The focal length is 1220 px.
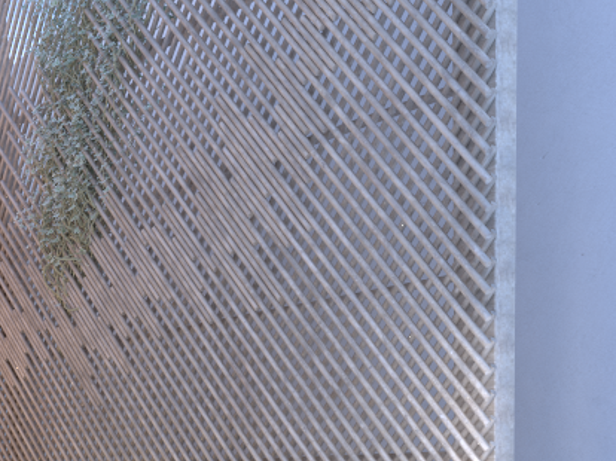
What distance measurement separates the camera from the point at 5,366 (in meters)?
9.25

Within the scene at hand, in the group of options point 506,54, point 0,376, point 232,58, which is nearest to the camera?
point 506,54

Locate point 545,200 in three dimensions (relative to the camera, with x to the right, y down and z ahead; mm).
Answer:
(1196, -101, 6992)

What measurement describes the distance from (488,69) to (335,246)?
3.58 feet

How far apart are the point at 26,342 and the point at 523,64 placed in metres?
3.84

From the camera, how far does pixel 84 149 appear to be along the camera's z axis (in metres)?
8.35

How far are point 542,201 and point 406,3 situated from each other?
1317mm

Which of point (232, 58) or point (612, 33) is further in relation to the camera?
point (232, 58)

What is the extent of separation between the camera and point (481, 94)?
6.04m

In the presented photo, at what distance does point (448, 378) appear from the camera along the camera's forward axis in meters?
5.90

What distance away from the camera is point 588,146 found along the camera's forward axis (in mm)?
6787

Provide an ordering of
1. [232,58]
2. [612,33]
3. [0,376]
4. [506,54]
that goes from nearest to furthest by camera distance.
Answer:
[506,54], [612,33], [232,58], [0,376]

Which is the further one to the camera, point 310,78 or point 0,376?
point 0,376

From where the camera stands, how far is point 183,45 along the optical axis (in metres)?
7.62

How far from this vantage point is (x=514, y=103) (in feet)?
19.8

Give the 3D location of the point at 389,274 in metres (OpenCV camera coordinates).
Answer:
(0.38, 0.21, 6.25)

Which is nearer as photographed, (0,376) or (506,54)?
(506,54)

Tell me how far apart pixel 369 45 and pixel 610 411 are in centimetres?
206

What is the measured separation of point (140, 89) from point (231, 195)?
3.54ft

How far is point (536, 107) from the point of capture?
711cm

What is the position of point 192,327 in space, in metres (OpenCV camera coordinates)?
(-0.66, 0.53, 7.55)

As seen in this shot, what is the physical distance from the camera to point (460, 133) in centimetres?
611

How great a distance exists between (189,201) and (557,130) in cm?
203
